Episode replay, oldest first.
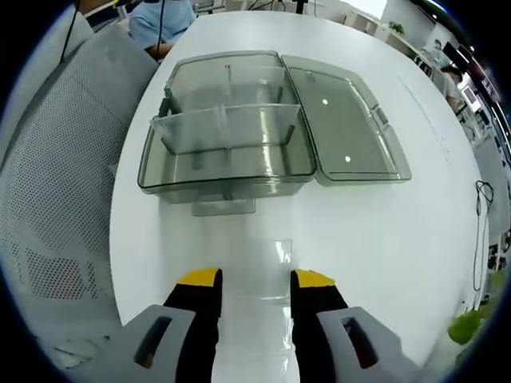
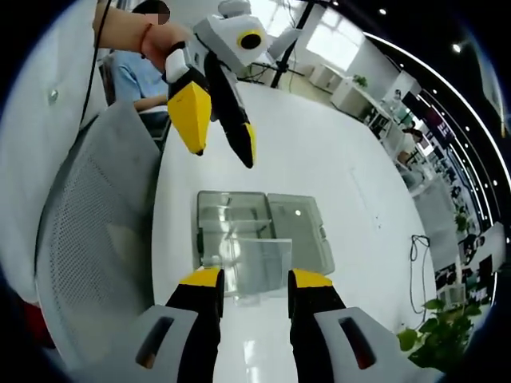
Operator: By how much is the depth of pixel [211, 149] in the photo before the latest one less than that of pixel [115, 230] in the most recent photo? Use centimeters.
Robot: 3.4 centimeters
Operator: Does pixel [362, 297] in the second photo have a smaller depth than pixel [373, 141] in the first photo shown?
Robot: No
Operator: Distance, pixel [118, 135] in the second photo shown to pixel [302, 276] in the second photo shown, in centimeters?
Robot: Around 30.4 centimeters
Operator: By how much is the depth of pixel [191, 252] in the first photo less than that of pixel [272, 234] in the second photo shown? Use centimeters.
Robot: 14.1 centimeters
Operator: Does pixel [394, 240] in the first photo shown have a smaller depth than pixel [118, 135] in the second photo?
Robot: Yes
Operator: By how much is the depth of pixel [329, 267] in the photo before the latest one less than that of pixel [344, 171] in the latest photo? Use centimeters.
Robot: 38.2 centimeters
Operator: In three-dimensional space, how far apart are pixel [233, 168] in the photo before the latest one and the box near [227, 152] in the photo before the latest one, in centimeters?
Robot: Around 1.7 centimeters
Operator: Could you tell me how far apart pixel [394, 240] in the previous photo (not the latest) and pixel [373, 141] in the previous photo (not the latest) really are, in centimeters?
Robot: Around 10.3 centimeters
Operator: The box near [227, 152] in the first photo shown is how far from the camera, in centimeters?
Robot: Around 14.7 centimeters
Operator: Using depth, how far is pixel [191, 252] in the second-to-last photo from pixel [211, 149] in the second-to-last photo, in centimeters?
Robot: Around 9.2 centimeters
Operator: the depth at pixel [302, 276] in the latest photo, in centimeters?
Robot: Around 9.6 centimeters
